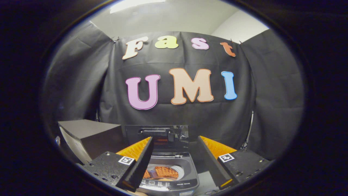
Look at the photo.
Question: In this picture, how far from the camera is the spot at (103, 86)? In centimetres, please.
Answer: 64.4 centimetres.

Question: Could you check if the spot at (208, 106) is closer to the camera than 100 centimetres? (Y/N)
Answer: Y.

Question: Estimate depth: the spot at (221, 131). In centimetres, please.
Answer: 67.1 centimetres.

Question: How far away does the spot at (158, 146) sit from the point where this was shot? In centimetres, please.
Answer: 43.8 centimetres.

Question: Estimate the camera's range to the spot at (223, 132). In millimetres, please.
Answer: 670 millimetres.

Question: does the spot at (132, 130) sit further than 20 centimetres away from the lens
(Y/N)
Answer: Y.

